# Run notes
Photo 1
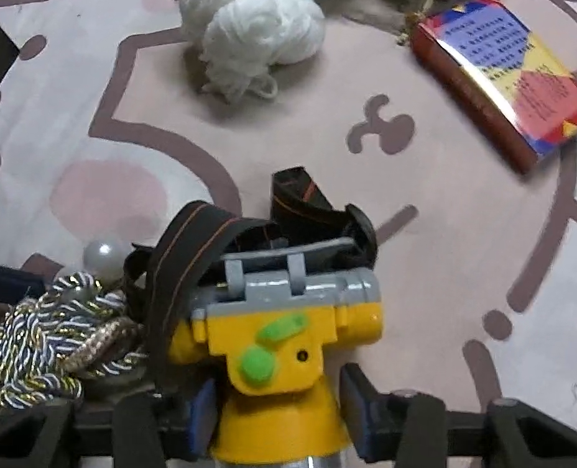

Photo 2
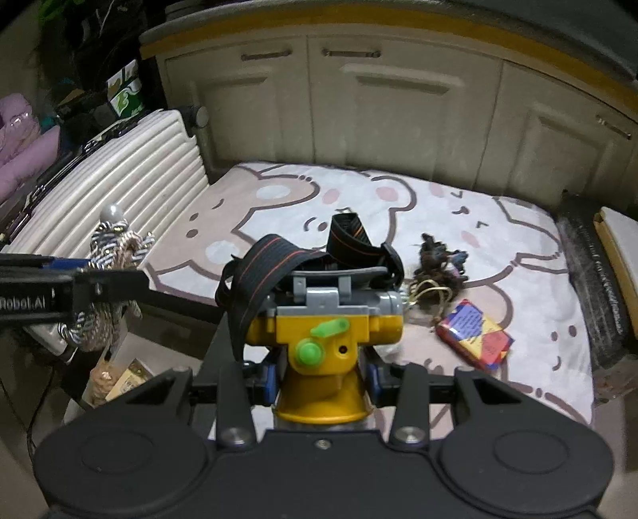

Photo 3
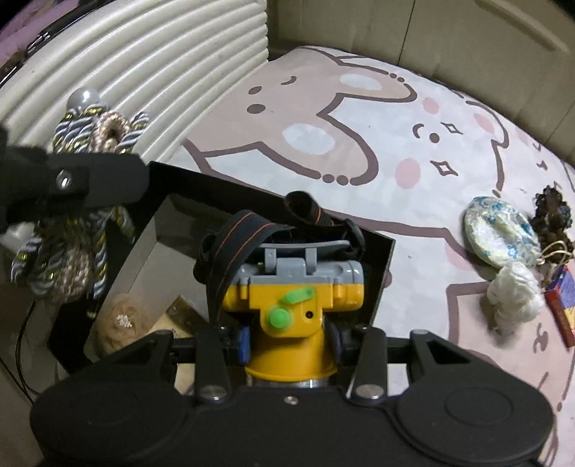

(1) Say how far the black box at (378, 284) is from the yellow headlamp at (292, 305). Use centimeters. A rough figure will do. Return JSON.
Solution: {"estimate_cm": 6}
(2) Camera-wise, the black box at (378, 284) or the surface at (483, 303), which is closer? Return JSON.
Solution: {"estimate": "black box at (378, 284)"}
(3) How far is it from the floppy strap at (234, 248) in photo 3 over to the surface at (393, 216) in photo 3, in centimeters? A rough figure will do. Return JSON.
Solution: {"estimate_cm": 18}
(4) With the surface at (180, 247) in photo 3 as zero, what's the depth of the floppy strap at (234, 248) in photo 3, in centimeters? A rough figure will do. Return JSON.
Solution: {"estimate_cm": -12}
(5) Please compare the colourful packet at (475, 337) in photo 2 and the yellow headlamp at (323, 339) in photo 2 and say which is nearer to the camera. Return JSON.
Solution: {"estimate": "yellow headlamp"}
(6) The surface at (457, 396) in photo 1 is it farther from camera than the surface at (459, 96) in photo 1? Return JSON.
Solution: {"estimate": false}
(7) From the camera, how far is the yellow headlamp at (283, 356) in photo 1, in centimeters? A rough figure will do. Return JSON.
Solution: {"estimate_cm": 12}
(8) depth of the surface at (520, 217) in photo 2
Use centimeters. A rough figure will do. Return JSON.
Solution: {"estimate_cm": 48}
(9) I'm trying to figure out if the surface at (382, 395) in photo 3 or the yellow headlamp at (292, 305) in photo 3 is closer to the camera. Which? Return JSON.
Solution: {"estimate": "surface at (382, 395) in photo 3"}
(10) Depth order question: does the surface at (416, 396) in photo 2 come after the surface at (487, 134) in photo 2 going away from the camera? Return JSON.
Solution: {"estimate": false}
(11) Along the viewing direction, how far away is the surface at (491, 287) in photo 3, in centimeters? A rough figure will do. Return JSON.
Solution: {"estimate_cm": 18}
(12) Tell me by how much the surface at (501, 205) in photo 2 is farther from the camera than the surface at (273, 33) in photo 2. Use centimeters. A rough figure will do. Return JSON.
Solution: {"estimate_cm": 10}
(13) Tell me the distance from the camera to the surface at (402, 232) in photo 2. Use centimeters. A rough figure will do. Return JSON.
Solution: {"estimate_cm": 46}
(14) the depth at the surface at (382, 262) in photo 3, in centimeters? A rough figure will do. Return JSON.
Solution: {"estimate_cm": 15}
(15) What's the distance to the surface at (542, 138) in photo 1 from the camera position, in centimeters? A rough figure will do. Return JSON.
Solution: {"estimate_cm": 19}
